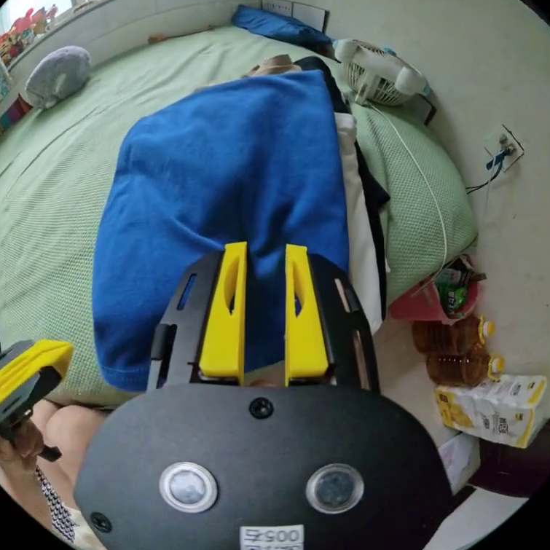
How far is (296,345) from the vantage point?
0.233ft

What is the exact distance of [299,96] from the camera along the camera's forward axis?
0.546ft

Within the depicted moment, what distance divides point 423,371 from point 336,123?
103.5cm

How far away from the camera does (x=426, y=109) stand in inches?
15.04

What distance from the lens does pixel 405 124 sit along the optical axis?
13.87 inches

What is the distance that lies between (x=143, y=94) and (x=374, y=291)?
70.8 centimetres

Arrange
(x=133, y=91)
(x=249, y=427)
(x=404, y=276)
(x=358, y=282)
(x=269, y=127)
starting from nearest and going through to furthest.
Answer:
(x=249, y=427)
(x=269, y=127)
(x=358, y=282)
(x=404, y=276)
(x=133, y=91)

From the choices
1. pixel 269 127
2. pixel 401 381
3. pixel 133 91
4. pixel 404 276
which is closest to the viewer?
pixel 269 127

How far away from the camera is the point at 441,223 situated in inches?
12.00

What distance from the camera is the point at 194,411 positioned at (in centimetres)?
4.6

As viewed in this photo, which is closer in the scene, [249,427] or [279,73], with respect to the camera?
[249,427]

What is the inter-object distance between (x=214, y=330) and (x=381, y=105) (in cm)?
63.1

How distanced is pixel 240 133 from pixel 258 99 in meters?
0.06

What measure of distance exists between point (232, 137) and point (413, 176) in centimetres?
35.4

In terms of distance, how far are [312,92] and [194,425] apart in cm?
27.5

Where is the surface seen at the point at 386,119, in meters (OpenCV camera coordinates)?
(0.273, -0.363, 0.350)

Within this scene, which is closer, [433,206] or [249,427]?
[249,427]

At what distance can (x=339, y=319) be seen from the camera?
0.08 metres

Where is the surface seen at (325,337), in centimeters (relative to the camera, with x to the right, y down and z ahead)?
(1.9, 2.3, 7.3)

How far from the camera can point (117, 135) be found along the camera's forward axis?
29.8cm

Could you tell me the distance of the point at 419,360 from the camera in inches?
29.29

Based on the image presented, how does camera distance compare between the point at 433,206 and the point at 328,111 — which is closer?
the point at 328,111

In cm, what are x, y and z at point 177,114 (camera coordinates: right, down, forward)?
(-11.0, -17.7, 16.6)
